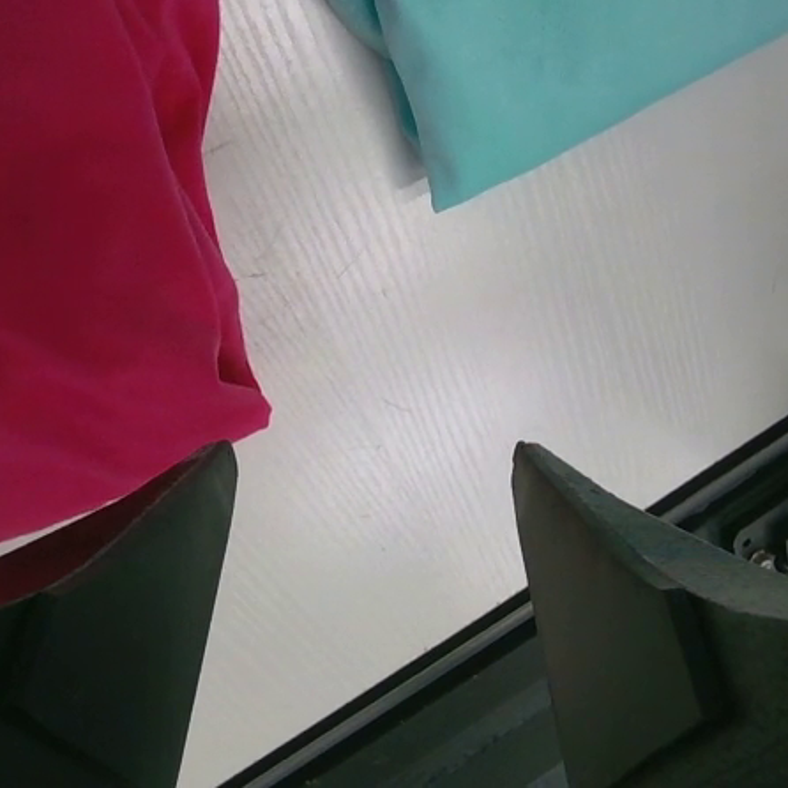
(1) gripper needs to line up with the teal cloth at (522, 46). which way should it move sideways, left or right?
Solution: Right.
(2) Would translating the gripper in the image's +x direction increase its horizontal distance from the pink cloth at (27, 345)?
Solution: Yes.
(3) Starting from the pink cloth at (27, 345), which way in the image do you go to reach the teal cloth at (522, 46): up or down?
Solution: Up.
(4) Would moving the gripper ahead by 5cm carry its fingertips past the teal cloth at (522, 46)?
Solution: No.
